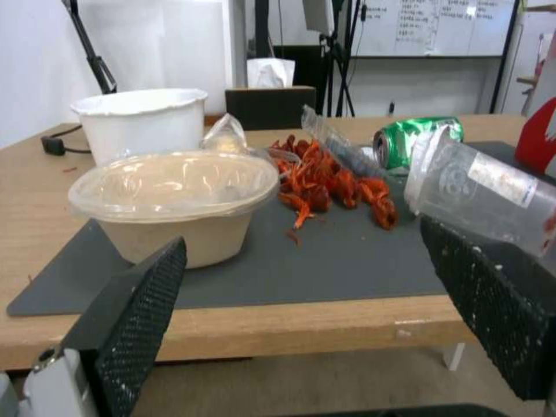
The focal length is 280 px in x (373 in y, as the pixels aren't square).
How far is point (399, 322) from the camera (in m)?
0.24
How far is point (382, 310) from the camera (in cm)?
25.0
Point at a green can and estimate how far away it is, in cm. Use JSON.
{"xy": [394, 141], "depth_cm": 46.7}
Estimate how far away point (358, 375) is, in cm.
111.3
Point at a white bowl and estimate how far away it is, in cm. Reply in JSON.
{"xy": [139, 122], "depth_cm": 42.9}
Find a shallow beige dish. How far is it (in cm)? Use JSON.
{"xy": [145, 187], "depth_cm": 34.3}
